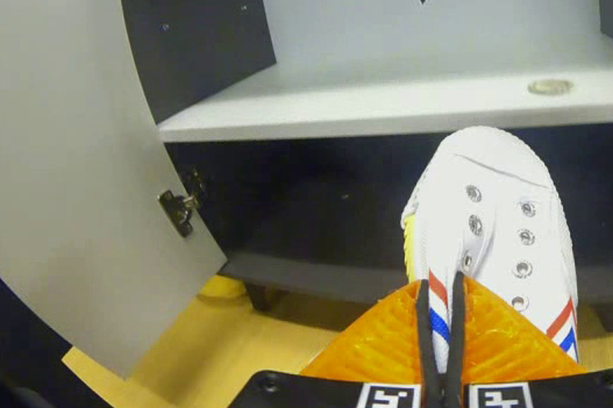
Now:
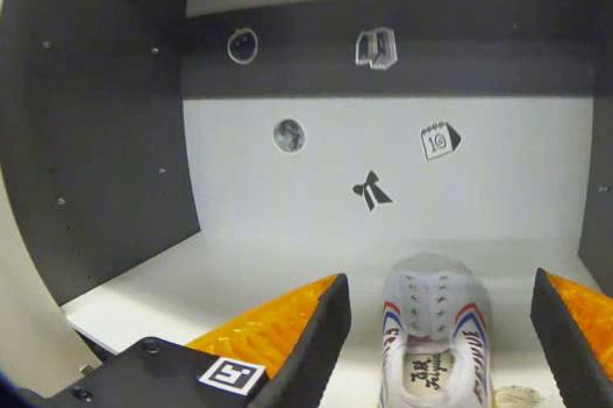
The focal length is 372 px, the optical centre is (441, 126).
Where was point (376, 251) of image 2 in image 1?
[432, 36]
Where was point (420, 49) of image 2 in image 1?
out of view
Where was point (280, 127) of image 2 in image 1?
out of view
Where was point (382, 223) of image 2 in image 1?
[433, 12]
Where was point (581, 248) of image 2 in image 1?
[601, 26]
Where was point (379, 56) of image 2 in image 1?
out of view
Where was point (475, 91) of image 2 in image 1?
out of view
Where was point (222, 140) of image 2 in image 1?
out of view
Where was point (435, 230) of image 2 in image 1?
[478, 15]
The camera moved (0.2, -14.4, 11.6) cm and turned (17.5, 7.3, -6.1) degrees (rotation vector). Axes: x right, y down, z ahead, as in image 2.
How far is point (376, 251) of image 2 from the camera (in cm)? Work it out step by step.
Same point in image 1: (432, 36)
Lens distortion: too large to triangulate
Estimated depth ~ 39.8 cm
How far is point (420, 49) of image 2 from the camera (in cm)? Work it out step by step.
Same point in image 1: out of view, so can't triangulate
Estimated depth ~ 37.0 cm
